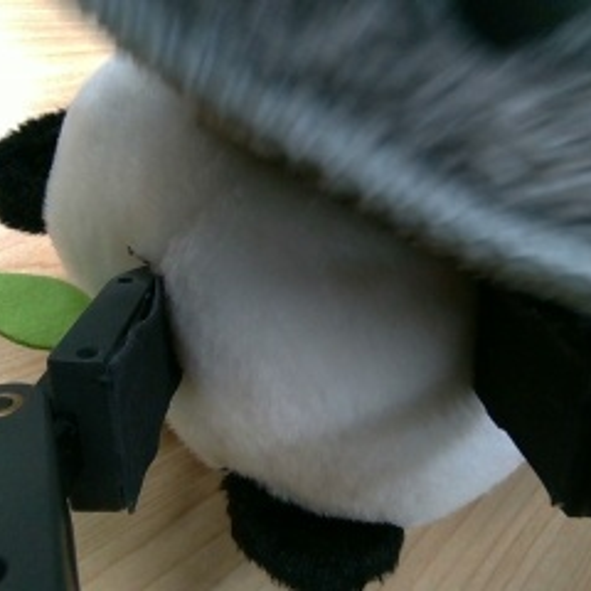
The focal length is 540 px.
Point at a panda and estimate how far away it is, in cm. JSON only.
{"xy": [289, 370], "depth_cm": 8.7}
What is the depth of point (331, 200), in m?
0.081
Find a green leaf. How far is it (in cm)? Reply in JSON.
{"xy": [25, 301], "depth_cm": 16.8}
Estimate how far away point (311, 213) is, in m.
0.082
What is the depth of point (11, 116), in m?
0.219
